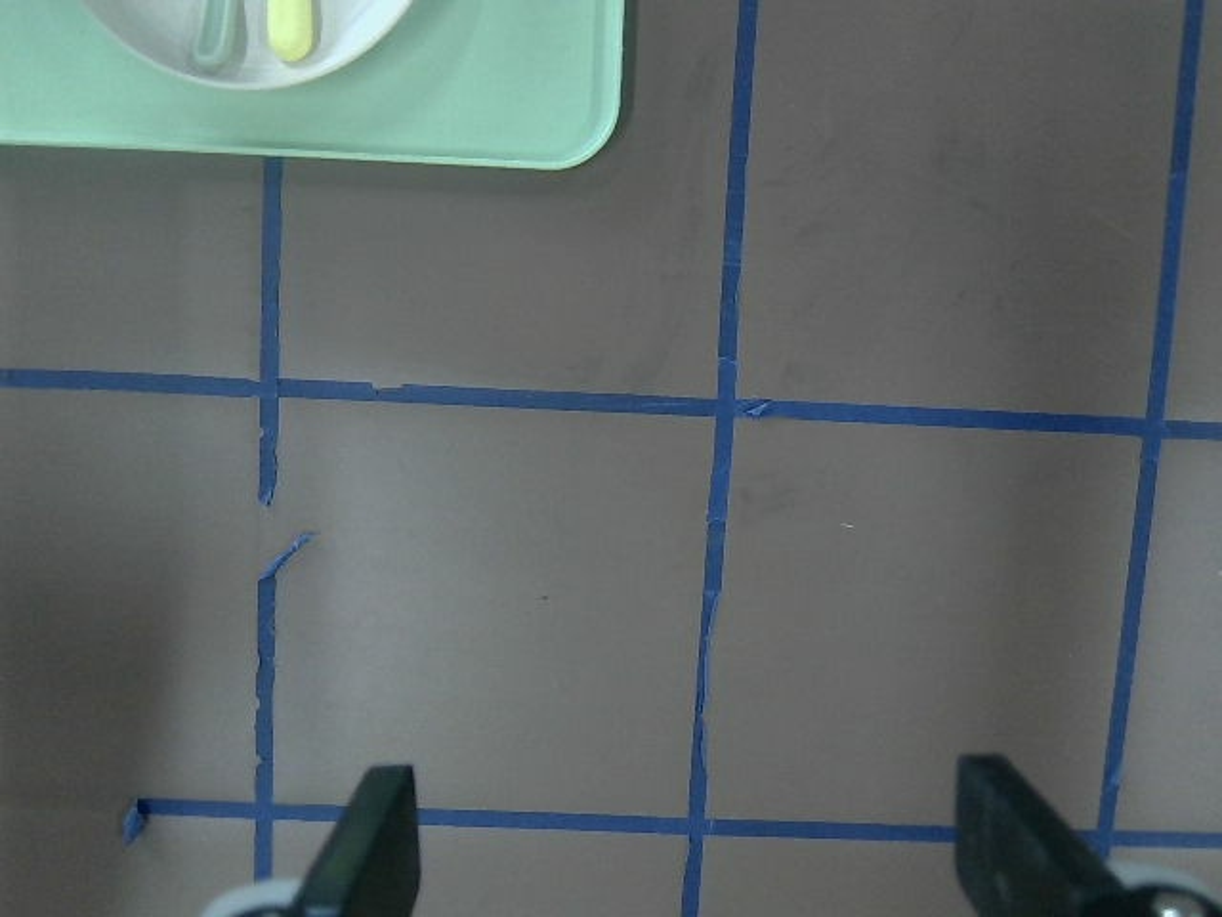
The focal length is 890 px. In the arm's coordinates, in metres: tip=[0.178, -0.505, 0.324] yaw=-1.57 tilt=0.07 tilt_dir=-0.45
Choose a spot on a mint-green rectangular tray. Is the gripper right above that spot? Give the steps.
Mint-green rectangular tray: pixel (478, 81)
Where the gripper would land: (624, 543)
Gap right in the picture ≈ -0.071 m
Gap up in the picture ≈ 0.242 m
Picture right, in the arm's axes = (cos(yaw), sin(yaw)) = (cos(-1.57), sin(-1.57)) = (0.001, -1.000)
Picture up, in the arm's axes = (-sin(yaw), cos(yaw)) = (1.000, 0.001)
Move = gap right × picture right + gap up × picture up = -0.071 × (0.001, -1.000) + 0.242 × (1.000, 0.001) = (0.242, 0.071) m
New position = tip + move = (0.178, -0.505) + (0.242, 0.071) = (0.420, -0.434) m
Length of the move = √(0.242² + 0.071²) = 0.252 m
Lined up (within 0.02 m)? 0.252 ≥ 0.02, so no
